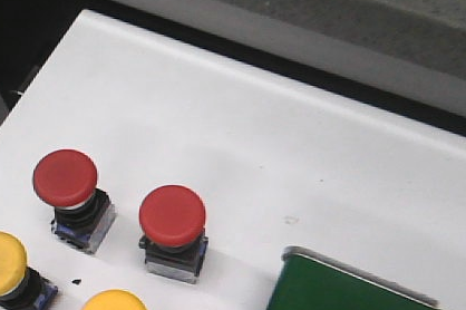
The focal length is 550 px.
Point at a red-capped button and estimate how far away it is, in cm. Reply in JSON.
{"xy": [173, 214], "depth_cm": 31.5}
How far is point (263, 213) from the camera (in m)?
0.399
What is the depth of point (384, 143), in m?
0.421
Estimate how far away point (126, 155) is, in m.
0.415
